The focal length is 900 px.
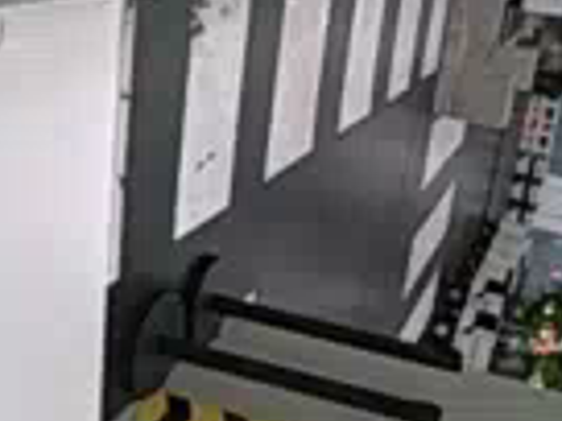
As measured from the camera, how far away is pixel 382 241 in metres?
5.897

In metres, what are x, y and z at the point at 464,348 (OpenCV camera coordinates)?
(2.038, 1.523, 9.824)

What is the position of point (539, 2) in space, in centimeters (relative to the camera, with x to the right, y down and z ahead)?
(261.4, -211.2, 884.9)

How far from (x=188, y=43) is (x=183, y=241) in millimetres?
646

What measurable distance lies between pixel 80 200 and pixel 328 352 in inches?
106.19

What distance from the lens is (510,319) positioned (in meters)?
10.896

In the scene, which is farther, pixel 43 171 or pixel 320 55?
pixel 320 55

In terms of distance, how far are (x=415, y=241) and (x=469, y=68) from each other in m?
1.482

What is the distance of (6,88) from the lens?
0.566 meters

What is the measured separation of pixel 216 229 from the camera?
3.064 meters

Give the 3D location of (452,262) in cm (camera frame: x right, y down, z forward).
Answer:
(200.1, 59.5, 1032.7)

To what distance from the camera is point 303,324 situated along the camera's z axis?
296.4 centimetres

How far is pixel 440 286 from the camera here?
9.754m

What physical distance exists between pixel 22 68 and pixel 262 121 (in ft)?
8.733

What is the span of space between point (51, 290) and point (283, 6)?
8.628 feet

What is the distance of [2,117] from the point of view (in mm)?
569

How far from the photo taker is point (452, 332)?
973.6 centimetres

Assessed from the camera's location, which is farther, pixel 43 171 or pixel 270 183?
pixel 270 183

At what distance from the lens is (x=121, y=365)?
2607mm

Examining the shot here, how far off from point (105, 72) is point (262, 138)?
260.0 cm
